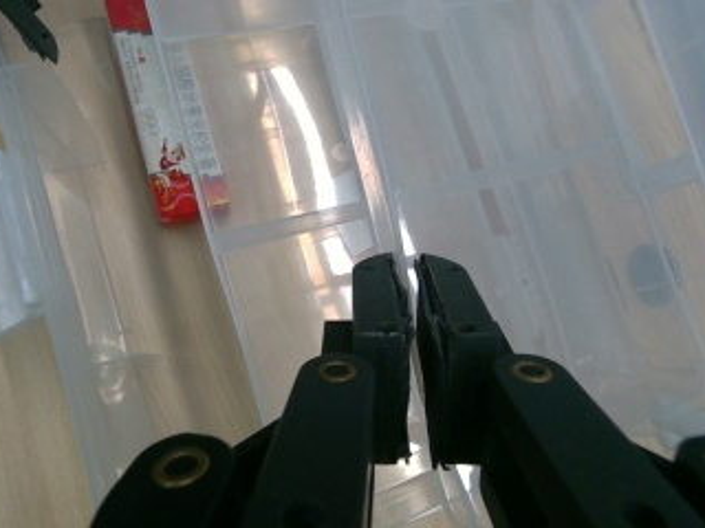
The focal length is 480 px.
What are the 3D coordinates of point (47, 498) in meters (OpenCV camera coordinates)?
(-0.159, 0.122, 0.250)

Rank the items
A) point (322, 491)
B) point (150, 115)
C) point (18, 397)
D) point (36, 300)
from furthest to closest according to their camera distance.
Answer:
1. point (150, 115)
2. point (18, 397)
3. point (36, 300)
4. point (322, 491)

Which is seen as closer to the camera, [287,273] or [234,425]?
[234,425]

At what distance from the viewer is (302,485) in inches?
2.07

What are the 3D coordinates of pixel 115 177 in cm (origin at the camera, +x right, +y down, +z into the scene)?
(-14.0, -5.1, 28.4)

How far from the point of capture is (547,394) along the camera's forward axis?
0.07 m

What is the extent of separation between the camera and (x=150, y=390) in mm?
269

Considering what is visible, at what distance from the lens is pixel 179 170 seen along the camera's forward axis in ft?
0.92

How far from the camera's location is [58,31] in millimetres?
290

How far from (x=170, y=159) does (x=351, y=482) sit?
26.5 cm

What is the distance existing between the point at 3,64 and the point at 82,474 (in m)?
0.20

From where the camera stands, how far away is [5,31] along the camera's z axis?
8.15 inches

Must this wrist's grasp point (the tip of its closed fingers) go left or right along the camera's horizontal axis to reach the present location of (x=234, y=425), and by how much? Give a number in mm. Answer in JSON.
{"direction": "left", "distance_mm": 79}

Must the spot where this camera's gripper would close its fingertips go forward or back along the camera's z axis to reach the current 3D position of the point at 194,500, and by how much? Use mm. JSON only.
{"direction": "back", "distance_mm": 61}

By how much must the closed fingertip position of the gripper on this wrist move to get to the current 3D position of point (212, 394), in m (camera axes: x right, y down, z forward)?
(-0.092, 0.067, 0.164)

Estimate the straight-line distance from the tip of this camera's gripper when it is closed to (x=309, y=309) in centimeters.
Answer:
19.0

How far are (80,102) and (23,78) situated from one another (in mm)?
83

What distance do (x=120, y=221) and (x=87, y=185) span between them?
28mm

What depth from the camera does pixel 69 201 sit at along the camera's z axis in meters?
0.28

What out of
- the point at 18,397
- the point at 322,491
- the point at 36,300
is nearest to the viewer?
the point at 322,491

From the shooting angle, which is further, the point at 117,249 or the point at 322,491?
the point at 117,249

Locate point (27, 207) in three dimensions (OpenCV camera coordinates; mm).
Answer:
(-125, -22, 186)

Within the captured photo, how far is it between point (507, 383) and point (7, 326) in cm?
21.6

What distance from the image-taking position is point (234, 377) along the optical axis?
0.28 metres

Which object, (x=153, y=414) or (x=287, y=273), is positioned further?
(x=287, y=273)

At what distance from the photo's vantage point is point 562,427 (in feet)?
0.20

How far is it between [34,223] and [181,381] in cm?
12.4
